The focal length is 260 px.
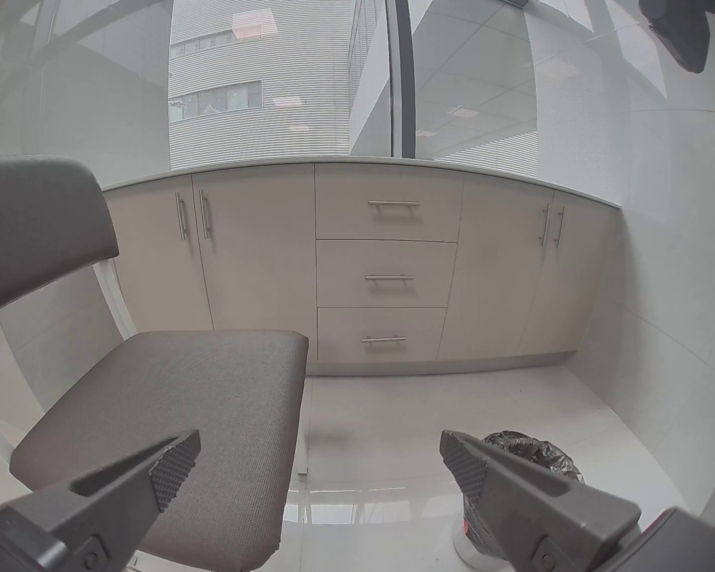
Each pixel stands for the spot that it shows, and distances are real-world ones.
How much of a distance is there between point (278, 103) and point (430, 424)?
1486 mm

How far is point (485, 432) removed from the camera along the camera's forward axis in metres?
0.76

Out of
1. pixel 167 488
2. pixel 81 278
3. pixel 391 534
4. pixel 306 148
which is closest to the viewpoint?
pixel 167 488

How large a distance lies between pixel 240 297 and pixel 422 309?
0.61 metres

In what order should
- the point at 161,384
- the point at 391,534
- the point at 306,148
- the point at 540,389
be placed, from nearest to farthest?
the point at 161,384 → the point at 391,534 → the point at 540,389 → the point at 306,148

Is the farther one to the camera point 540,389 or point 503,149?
point 503,149

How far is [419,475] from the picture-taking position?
607mm

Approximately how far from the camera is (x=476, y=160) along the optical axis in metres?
1.23

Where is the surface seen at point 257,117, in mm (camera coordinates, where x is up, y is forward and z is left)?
(823, 1061, 445)

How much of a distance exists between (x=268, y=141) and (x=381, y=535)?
151.7 cm

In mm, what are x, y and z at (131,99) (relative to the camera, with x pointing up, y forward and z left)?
(837, 698, 907)

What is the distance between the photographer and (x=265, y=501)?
0.16 m

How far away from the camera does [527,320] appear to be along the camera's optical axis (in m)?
0.95

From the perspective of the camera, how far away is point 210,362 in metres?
0.33

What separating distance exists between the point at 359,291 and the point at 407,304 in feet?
0.55

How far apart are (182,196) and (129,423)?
689mm

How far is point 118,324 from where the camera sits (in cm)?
38.0

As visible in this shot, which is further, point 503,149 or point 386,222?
point 503,149

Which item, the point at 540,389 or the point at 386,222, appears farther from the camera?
the point at 540,389

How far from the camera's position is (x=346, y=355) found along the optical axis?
2.980 ft

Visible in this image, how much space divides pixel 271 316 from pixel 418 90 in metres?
1.22

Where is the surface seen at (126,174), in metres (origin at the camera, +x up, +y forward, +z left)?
(0.490, 0.754, 0.915)

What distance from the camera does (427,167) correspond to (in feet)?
2.40
